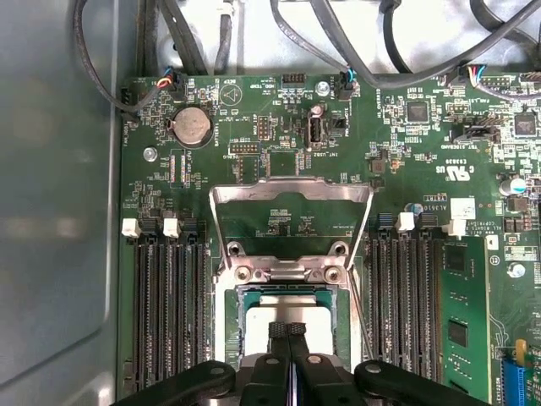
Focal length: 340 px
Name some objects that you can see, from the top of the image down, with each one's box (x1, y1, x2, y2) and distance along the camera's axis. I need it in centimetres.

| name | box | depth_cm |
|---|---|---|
| black cable | [310, 0, 541, 90] | 14.5 |
| black cable | [270, 0, 348, 72] | 13.5 |
| black cable | [380, 0, 412, 74] | 19.1 |
| black cable | [159, 0, 208, 75] | 19.6 |
| black cable | [214, 14, 232, 75] | 20.0 |
| green motherboard | [118, 74, 541, 404] | 16.3 |
| black square chip | [407, 102, 429, 123] | 18.1 |
| black square chip | [515, 113, 537, 137] | 18.0 |
| black memory slot | [398, 235, 413, 371] | 17.3 |
| black memory slot | [418, 235, 433, 379] | 17.2 |
| black memory slot | [378, 235, 392, 362] | 17.5 |
| black memory slot | [389, 239, 402, 365] | 17.4 |
| black memory slot | [407, 239, 420, 375] | 17.3 |
| black memory slot | [166, 241, 178, 377] | 17.5 |
| black memory slot | [194, 244, 208, 364] | 17.7 |
| black square chip | [445, 245, 466, 273] | 15.9 |
| black square chip | [448, 320, 468, 348] | 15.6 |
| blue connector | [503, 359, 526, 406] | 16.5 |

